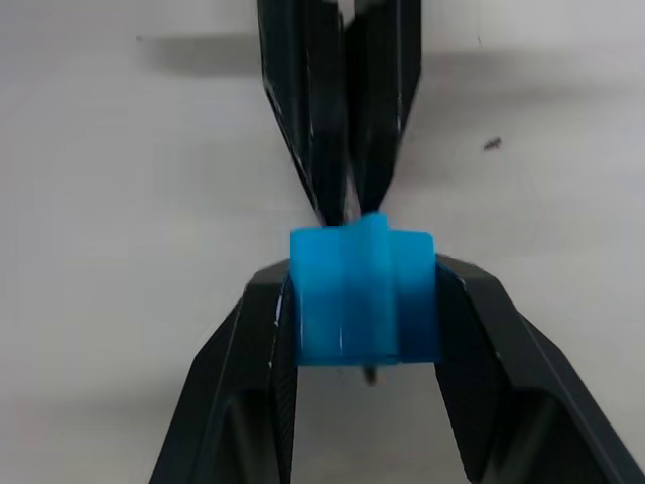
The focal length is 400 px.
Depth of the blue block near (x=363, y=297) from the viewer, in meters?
0.077 m.
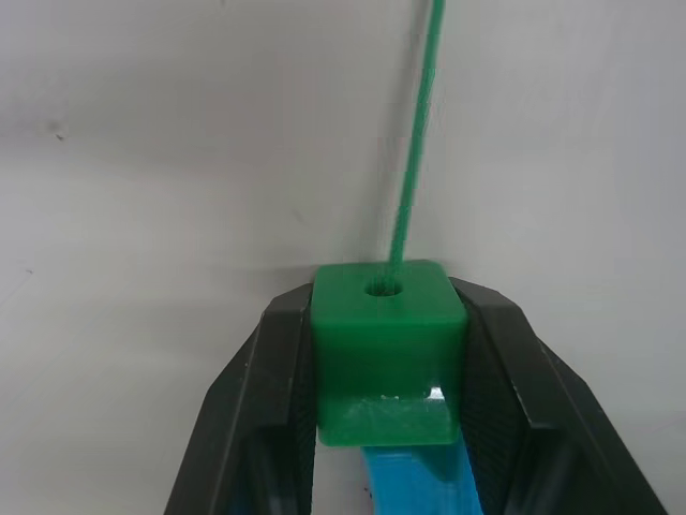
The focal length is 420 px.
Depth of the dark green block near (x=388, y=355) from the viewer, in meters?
0.075 m.
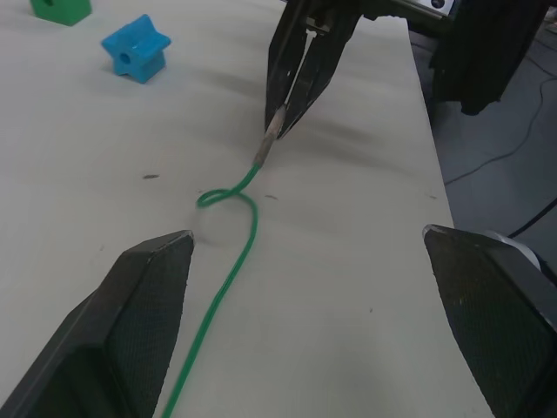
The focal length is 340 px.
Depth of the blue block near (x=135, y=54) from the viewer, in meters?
0.204 m.
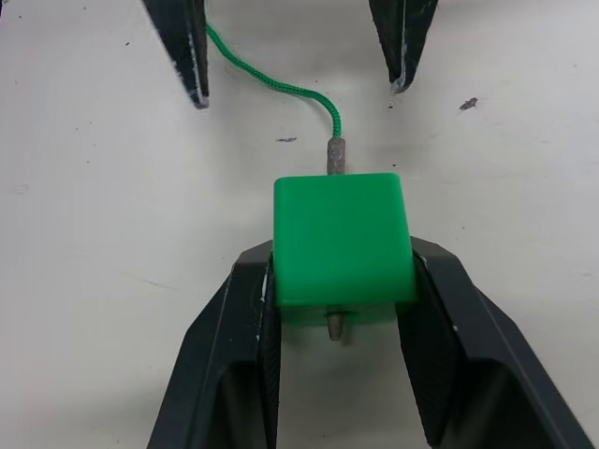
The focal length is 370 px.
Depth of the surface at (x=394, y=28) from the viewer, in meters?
0.087 m.
